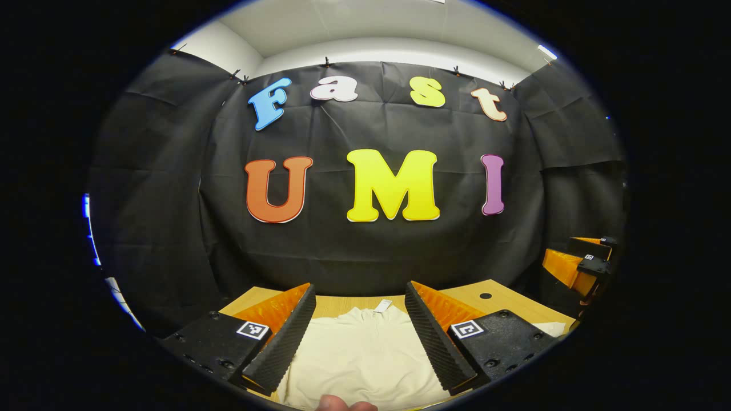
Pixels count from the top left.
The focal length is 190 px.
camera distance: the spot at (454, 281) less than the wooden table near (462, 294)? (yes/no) No.
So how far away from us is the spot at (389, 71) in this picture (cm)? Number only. 67.8
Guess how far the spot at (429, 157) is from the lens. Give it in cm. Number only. 65.3
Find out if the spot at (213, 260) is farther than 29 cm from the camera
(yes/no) Yes.
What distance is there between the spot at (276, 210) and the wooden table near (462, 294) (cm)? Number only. 81.6
